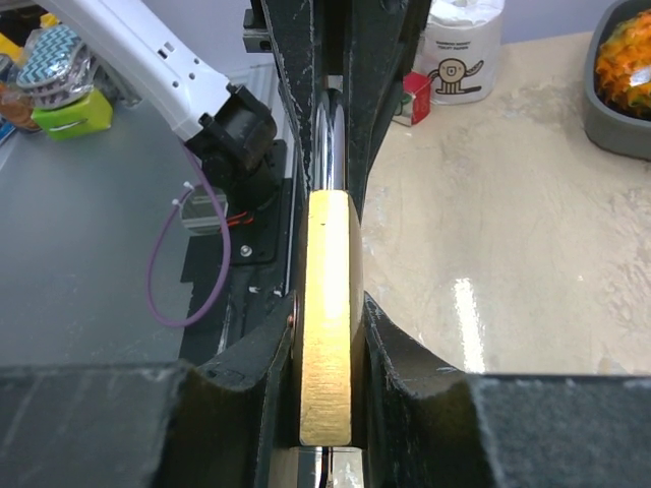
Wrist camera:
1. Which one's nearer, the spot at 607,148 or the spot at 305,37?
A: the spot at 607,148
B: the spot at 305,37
B: the spot at 305,37
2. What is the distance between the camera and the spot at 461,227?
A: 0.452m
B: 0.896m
A: 0.452m
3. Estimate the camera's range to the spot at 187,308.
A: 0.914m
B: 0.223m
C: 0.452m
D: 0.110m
C: 0.452m
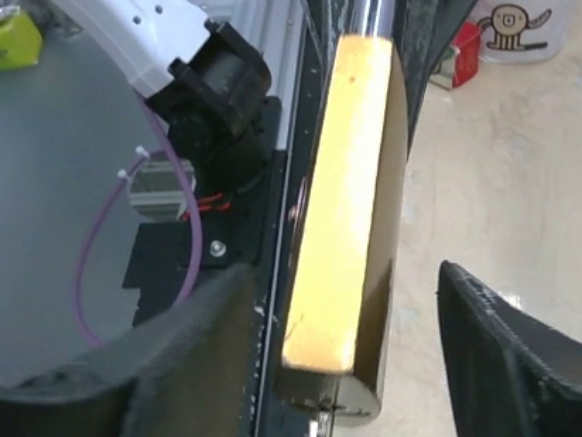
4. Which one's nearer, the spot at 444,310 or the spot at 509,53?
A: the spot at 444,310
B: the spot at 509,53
A: the spot at 444,310
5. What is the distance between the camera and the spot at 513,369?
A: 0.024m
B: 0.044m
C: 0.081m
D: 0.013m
C: 0.081m
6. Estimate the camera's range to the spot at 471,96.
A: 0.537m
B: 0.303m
A: 0.537m
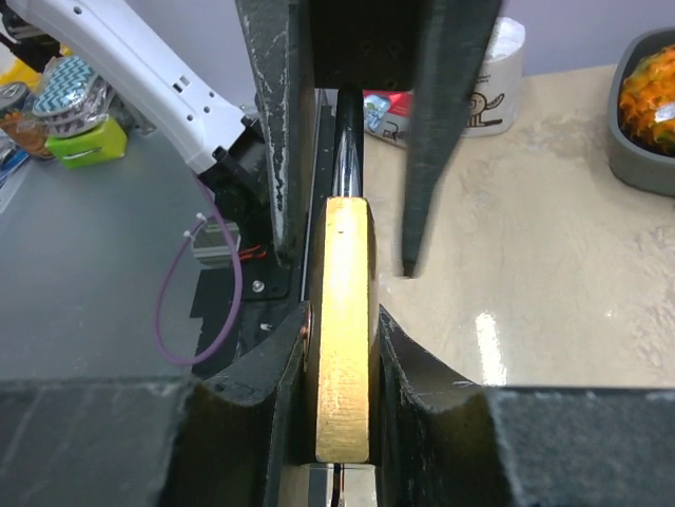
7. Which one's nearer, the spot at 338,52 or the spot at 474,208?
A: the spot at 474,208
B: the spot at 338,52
B: the spot at 338,52
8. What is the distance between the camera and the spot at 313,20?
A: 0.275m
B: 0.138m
B: 0.138m
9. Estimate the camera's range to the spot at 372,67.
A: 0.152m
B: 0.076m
A: 0.152m
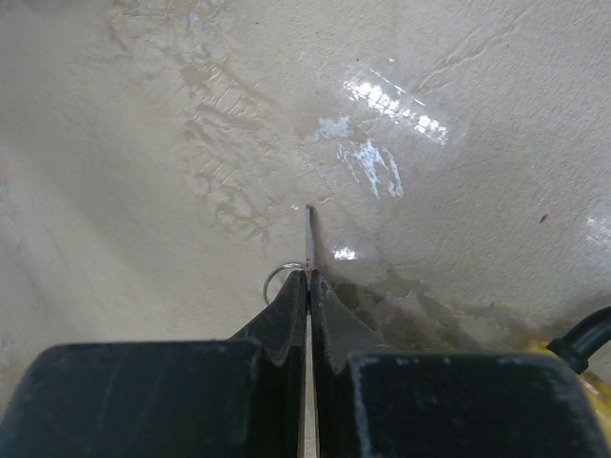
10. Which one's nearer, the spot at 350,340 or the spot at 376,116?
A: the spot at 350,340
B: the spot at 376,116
A: the spot at 350,340
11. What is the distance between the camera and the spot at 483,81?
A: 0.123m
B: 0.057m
A: 0.123m
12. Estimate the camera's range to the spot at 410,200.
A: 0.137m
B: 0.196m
A: 0.137m
